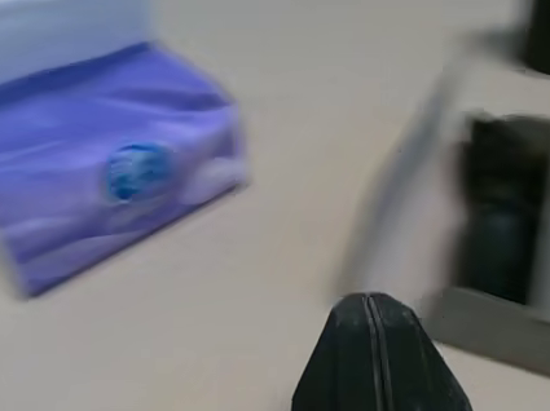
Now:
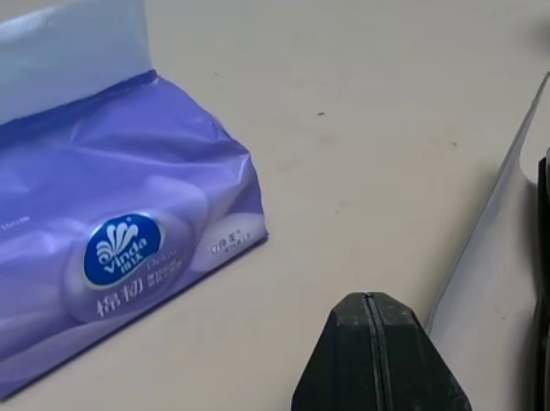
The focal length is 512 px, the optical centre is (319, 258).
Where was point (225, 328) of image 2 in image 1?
[216, 246]
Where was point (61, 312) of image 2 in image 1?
[89, 219]
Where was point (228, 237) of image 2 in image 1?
[217, 175]
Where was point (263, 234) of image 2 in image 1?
[245, 178]
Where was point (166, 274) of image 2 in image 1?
[167, 200]
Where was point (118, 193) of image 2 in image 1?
[130, 128]
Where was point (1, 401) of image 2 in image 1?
[28, 300]
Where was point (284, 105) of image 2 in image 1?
[252, 92]
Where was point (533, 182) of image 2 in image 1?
[461, 143]
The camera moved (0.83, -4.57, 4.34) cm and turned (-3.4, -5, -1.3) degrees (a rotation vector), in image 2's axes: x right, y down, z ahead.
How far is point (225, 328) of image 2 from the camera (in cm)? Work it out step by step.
Match in image 1: (216, 246)
Lens distortion: small
With the camera's turn undone = (216, 246) rotated by (3.4, 5, 1.3) degrees = (262, 214)
Disparity in y = 214 − 328 = -114 px
Pixels from centre = 214 − 258 = -44 px
Depth = (focal length × move down − pixels from centre × move ahead) ÷ disparity = (512 × (-4.57) − (-44) × 4.34) ÷ (-114) = (-2339.84 − (-190.96)) ÷ (-114) = -2148.88 ÷ (-114) = 18.8 cm
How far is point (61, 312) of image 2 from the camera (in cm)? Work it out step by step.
Match in image 1: (89, 219)
Lens distortion: small
With the camera's turn undone = (89, 219) rotated by (3.4, 5, 1.3) degrees = (141, 186)
Disparity in y = 186 − 312 = -126 px
Pixels from centre = 186 − 258 = -72 px
Depth = (focal length × move down − pixels from centre × move ahead) ÷ disparity = (512 × (-4.57) − (-72) × 4.34) ÷ (-126) = (-2339.84 − (-312.48)) ÷ (-126) = -2027.36 ÷ (-126) = 16.1 cm
